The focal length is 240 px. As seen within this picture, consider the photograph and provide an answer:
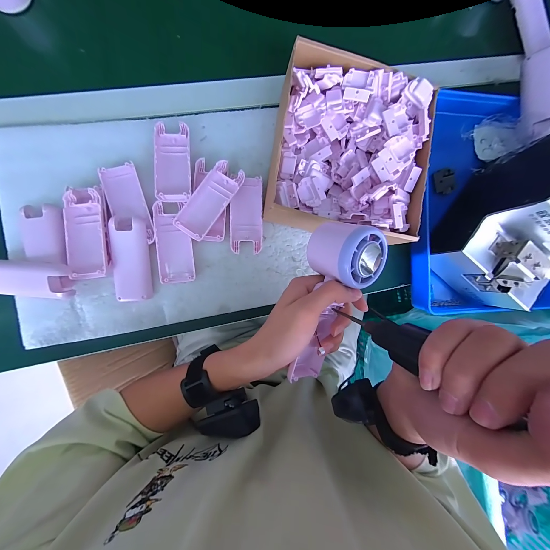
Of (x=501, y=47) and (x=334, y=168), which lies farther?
(x=501, y=47)

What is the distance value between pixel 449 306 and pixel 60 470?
510 millimetres

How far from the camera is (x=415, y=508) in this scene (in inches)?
7.84

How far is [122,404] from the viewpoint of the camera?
0.258 m

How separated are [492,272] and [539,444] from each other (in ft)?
0.879

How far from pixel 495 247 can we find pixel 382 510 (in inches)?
12.14

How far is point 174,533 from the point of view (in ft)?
0.497

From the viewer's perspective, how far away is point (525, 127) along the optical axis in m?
0.355

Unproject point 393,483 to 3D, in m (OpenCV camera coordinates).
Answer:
(0.109, 0.192, 0.218)

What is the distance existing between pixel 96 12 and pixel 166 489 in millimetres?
1030

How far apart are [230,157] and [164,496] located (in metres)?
0.368

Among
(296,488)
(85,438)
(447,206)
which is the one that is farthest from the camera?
(447,206)

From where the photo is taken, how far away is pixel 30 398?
64.3 centimetres

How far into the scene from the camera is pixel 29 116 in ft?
1.037

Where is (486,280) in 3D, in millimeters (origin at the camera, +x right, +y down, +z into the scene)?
(268, 7, 301)

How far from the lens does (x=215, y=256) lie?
326 mm

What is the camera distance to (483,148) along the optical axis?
0.386 m

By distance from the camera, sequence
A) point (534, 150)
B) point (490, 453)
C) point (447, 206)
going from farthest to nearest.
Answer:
point (447, 206)
point (534, 150)
point (490, 453)

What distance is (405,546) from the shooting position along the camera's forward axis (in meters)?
0.171

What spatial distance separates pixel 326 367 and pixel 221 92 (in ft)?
1.620

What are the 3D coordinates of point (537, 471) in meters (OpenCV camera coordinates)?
(0.105, 0.078, 0.095)

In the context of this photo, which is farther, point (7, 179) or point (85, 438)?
point (7, 179)

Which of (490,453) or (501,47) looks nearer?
(490,453)
